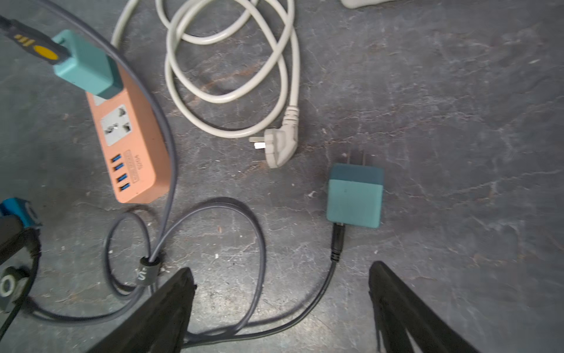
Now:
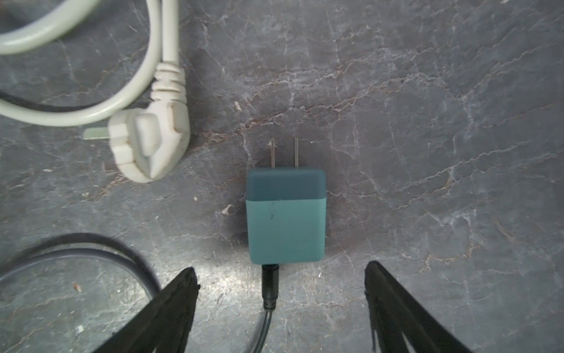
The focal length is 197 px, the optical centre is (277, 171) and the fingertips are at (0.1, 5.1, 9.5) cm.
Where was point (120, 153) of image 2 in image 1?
[268, 148]
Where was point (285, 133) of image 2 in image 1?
[354, 148]
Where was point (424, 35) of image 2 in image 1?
[461, 87]
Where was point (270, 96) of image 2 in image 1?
[345, 125]
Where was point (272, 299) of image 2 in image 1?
[337, 250]
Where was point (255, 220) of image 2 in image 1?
[334, 192]
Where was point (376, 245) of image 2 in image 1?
[424, 236]
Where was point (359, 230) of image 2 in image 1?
[409, 222]
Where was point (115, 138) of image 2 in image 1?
[267, 141]
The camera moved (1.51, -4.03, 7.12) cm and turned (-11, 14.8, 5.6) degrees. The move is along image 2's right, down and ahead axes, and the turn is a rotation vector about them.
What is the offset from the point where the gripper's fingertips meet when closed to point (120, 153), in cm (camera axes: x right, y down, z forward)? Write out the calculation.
Match in image 1: (268, 148)
Lens distortion: small
Corrected for the turn = (268, 148) rotated by (11, -14.8, -5.6) degrees = (209, 110)
Parallax in x = 209 - 120 = 89 px
Pixels from centre = 209 - 277 = -68 px
Depth = (focal length * move right - pixels from centre * move ahead) / parallax = (197 * 1.51 - (-68) * 7.12) / 89 = (297.47 - (-484.16)) / 89 = 781.63 / 89 = 8.8 cm
Right of the camera = (x - centre x) * depth / focal length = (120 - 277) * 8.8 / 197 = -7.0 cm
Down from the camera = (y - centre y) * depth / focal length = (153 - 171) * 8.8 / 197 = -0.8 cm
Offset = (right, down, depth) - fingertips = (-7.0, -0.8, 8.8) - (0.1, 5.1, 9.5) = (-7.1, -5.9, -0.7) cm
Would closing now pinch that exact spot? no
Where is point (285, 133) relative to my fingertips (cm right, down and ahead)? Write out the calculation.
Match in image 1: (354, 148)
Lens distortion: small
Corrected for the turn = (354, 148) rotated by (11, -14.8, -5.6) degrees = (297, 106)
Parallax in y = 106 - 133 = -27 px
Pixels from centre = 106 - 171 = -65 px
Depth = (focal length * move down - pixels from centre * move ahead) / parallax = (197 * (-4.03) - (-65) * 7.12) / (-27) = (-793.91 - (-462.8)) / (-27) = -331.11 / (-27) = 12.3 cm
Right of the camera ≈ 0.5 cm
Down from the camera ≈ -2.2 cm
Offset = (right, down, depth) - fingertips = (0.5, -2.2, 12.3) - (0.1, 5.1, 9.5) = (0.4, -7.3, 2.8) cm
Would closing now pinch that exact spot? no
